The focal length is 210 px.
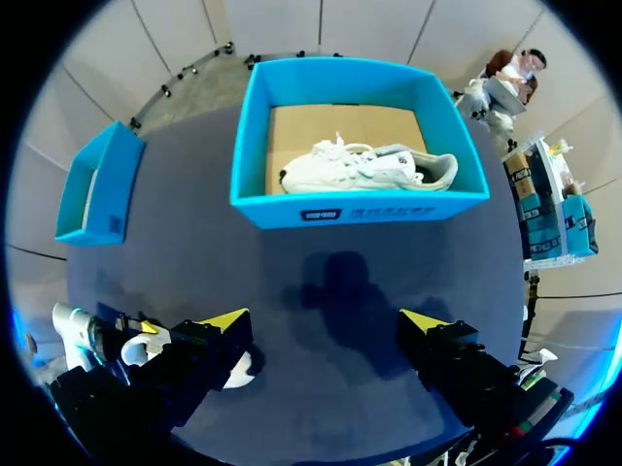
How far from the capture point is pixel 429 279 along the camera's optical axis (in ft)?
1.167

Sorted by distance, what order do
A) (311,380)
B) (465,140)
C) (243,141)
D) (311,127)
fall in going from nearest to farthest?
(243,141) → (465,140) → (311,380) → (311,127)

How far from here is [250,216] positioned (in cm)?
26.5

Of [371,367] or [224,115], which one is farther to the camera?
[224,115]

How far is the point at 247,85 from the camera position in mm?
1341

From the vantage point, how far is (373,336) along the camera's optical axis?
1.098 feet

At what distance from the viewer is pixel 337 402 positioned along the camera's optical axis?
307 mm

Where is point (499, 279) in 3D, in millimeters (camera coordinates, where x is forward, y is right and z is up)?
(362, 429, -100)

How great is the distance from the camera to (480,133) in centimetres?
43.5

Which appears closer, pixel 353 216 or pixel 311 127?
pixel 353 216

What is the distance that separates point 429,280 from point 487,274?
0.584 ft

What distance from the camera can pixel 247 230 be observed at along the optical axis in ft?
1.168

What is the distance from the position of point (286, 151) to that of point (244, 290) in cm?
27.7

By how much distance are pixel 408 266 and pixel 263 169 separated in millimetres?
325

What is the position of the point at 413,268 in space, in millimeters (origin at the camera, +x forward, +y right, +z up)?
(358, 167, -56)

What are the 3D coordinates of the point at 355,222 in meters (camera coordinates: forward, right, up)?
(0.356, 0.053, 0.028)

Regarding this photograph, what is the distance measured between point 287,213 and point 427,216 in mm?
250

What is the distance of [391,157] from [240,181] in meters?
0.215

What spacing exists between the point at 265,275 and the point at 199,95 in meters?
2.062

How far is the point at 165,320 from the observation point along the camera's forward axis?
0.315m

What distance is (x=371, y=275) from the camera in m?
0.353

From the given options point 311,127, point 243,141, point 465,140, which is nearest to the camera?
point 243,141

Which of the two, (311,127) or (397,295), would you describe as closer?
(397,295)
